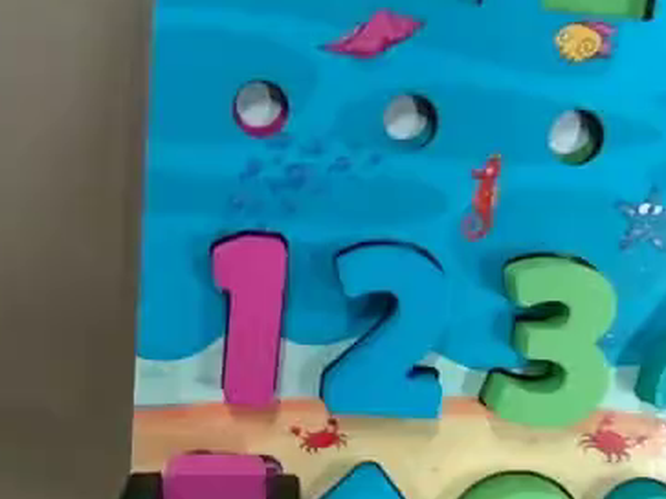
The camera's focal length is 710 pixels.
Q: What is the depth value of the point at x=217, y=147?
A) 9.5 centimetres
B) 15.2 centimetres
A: B) 15.2 centimetres
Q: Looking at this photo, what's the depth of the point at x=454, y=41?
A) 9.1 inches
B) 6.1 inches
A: B) 6.1 inches
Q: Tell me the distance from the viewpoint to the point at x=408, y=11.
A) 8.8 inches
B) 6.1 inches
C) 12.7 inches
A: B) 6.1 inches
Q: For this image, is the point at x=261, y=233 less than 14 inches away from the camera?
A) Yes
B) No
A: A) Yes
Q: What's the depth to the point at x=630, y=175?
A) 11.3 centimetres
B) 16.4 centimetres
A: B) 16.4 centimetres
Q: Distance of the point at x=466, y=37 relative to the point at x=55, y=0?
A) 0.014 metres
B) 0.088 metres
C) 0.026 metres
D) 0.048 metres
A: B) 0.088 metres
